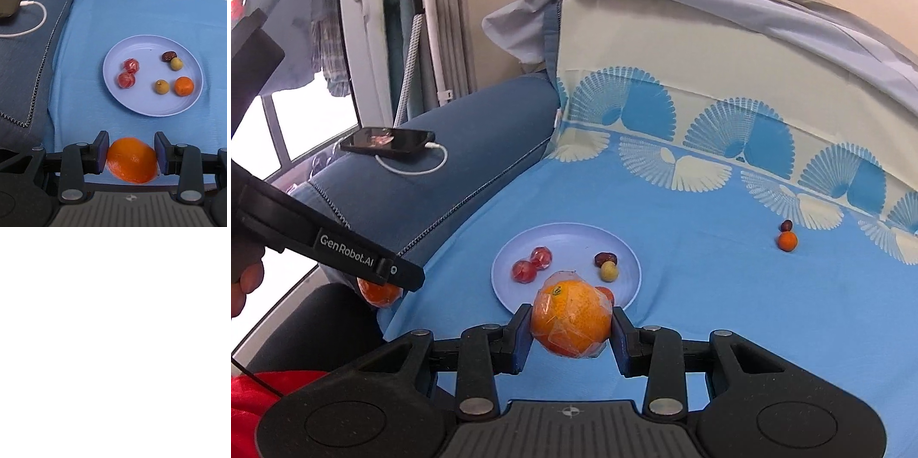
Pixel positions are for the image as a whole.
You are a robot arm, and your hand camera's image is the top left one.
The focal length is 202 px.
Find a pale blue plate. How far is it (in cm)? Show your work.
Pixel: (138, 46)
Edge pixels: (102, 67), (203, 84)
Apparent size = √((203 − 102)² + (84 − 67)²) = 102 px
Actual size ≈ 19.7 cm
Depth = focal length × actual size ÷ apparent size = 202 × 19.7 ÷ 102 = 39.0 cm
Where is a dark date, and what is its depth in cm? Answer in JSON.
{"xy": [169, 56], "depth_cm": 41.5}
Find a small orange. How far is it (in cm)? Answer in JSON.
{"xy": [183, 86], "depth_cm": 36.5}
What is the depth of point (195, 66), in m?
0.405
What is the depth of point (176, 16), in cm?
52.3
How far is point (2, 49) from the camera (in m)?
0.241
